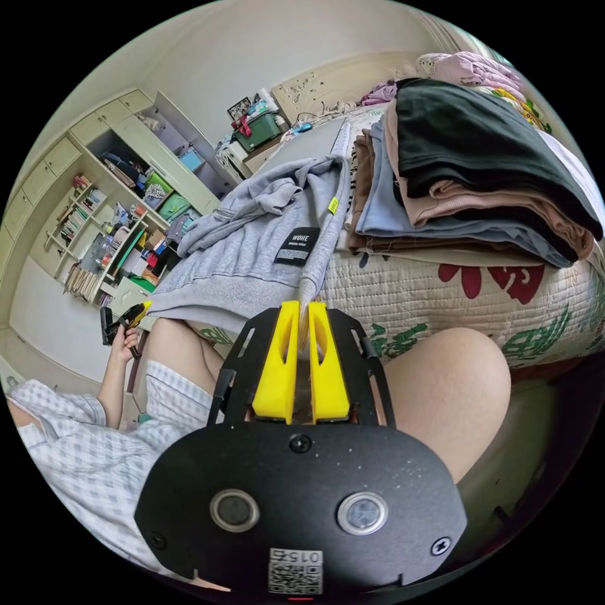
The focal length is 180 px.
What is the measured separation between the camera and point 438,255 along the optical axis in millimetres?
202

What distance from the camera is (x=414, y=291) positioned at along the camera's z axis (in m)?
0.234

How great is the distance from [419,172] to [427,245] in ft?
0.323

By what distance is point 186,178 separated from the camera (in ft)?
6.540

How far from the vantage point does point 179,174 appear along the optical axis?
186.5 centimetres

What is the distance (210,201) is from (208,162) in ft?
2.636

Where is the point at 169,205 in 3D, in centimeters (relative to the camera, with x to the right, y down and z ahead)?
(-186.1, -145.9, 191.3)

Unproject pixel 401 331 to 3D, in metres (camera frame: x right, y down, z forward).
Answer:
(0.169, 0.039, 0.268)

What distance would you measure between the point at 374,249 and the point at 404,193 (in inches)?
3.79

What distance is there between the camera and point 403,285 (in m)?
0.242

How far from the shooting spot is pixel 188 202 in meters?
2.109

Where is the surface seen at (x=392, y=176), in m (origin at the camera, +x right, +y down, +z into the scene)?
(0.151, -0.212, 0.219)

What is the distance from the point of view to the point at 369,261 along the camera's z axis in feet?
0.853

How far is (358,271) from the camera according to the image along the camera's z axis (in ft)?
0.876

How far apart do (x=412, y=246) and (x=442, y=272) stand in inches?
2.32

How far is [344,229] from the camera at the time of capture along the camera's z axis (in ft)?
0.911
